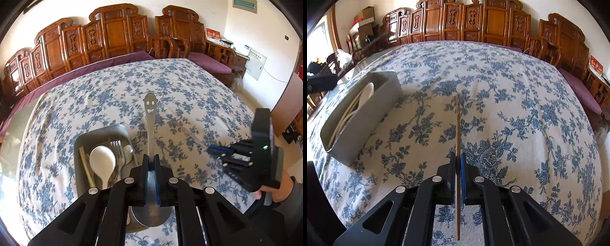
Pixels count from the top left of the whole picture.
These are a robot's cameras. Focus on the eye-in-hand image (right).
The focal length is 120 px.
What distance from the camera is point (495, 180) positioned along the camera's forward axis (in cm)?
12.5

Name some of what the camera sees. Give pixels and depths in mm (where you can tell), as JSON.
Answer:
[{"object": "single wooden chopstick", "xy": [458, 121]}, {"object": "bin", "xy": [369, 113], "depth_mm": 156}]

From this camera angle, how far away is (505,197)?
6.4cm

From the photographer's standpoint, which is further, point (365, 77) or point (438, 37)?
point (438, 37)

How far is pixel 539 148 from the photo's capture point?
146 mm

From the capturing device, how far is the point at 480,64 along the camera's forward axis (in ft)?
1.02

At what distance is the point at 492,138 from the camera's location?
161mm

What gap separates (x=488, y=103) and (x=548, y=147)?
0.436 ft

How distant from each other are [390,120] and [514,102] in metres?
0.24

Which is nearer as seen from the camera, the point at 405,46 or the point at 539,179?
the point at 539,179

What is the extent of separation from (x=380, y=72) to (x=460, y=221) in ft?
1.07

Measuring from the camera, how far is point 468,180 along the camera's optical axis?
79mm

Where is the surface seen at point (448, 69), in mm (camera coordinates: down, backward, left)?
(-159, -291, 27)

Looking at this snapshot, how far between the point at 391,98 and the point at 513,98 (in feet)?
0.81

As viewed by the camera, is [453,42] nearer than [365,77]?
No

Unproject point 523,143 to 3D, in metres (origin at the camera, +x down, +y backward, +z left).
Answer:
(0.024, -0.153, -0.097)

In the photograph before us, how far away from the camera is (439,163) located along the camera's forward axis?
0.464 feet

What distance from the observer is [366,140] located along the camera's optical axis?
0.16 metres
